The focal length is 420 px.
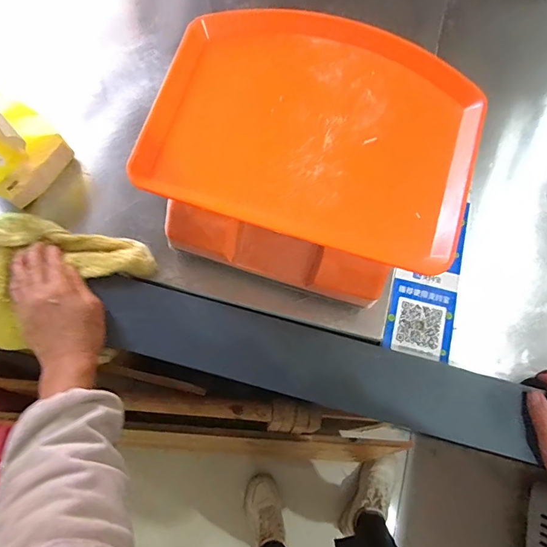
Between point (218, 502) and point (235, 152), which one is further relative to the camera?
point (218, 502)

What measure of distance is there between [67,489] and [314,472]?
0.96 metres

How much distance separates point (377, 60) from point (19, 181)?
40.1 centimetres

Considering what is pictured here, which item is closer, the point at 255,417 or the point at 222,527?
the point at 255,417

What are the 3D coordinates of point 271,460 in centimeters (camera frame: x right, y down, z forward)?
(-0.6, 50.0, 111.8)

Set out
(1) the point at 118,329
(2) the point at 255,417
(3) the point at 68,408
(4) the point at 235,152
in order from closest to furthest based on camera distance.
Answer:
(3) the point at 68,408
(4) the point at 235,152
(1) the point at 118,329
(2) the point at 255,417

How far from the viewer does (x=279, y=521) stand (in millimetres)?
1034

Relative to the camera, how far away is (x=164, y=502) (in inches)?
41.73

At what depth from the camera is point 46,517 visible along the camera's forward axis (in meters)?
0.28

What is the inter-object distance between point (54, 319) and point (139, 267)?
0.334 feet

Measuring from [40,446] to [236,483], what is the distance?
2.932 feet

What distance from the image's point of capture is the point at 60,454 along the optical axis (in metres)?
0.32

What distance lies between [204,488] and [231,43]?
1.05m

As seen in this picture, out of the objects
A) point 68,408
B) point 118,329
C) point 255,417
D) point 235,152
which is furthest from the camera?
point 255,417

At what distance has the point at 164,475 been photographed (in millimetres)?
1084

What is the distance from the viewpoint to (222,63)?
1.358 ft

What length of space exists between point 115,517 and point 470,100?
469 mm

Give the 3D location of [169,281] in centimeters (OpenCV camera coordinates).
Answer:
(-11.9, 0.9, 47.6)

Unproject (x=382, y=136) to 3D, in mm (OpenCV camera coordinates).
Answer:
(104, -131, 410)

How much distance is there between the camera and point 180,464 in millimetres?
1106

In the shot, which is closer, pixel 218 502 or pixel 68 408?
pixel 68 408

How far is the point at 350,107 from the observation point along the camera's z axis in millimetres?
417

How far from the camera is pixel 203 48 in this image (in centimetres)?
41.1
